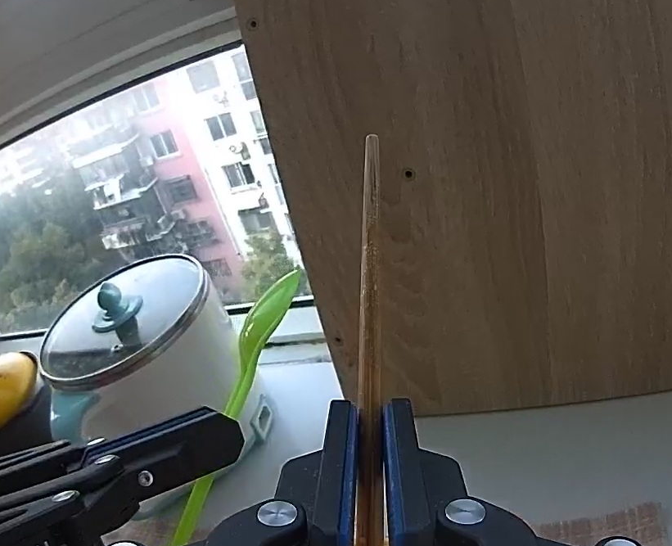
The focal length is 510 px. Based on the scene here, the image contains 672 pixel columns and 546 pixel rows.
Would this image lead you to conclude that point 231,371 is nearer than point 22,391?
Yes

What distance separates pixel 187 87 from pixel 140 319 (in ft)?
0.717

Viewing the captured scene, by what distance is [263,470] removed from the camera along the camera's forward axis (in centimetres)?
40.6

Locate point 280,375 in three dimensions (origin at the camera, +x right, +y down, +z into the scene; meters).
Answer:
(-0.057, 0.103, 0.502)

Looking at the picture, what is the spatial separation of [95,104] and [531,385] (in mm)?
493

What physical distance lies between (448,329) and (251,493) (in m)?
0.211

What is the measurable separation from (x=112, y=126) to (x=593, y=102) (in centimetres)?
44.5

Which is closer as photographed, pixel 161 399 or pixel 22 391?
pixel 161 399

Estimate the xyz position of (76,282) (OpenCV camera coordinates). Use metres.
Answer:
(-0.349, 0.010, 0.614)

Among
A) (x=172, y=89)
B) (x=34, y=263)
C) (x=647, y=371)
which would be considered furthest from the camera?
(x=34, y=263)

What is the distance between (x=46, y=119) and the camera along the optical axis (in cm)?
45.4

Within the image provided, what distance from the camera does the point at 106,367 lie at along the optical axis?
32.8 centimetres

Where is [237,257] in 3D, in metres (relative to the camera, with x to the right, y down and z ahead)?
(-0.108, -0.017, 0.545)

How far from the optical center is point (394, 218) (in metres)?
0.338

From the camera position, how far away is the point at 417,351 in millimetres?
380

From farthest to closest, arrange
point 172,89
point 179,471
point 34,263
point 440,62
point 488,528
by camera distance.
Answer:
point 34,263 > point 172,89 > point 440,62 > point 179,471 > point 488,528

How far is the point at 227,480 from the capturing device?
40.5 centimetres

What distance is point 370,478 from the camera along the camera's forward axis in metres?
0.111

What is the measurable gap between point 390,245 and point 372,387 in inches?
8.90

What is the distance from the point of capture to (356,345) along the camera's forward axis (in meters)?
0.391

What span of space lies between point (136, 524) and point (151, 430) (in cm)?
30.1

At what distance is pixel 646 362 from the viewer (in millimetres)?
336

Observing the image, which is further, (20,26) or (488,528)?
(20,26)
